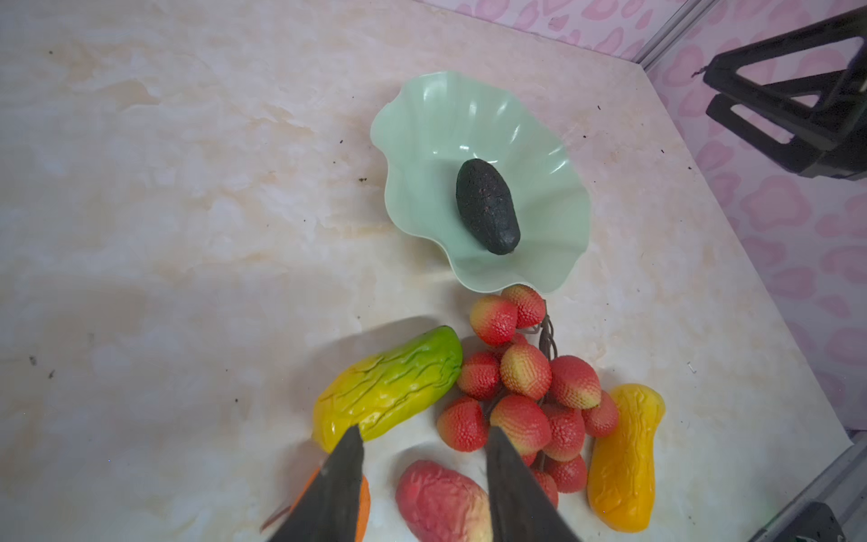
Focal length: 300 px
(1) which direction should the robot hand go, and how much, to face the pink-red plastic strawberry @ <436, 502> straight on
Use centimeters. Leave out the unit. Count left and down as positive.
Solution: [-1, 13]
(2) Looking at this photo, what's the depth of the pink-red plastic strawberry @ <436, 502> in centimeters? Leave out the unit.
Solution: 20
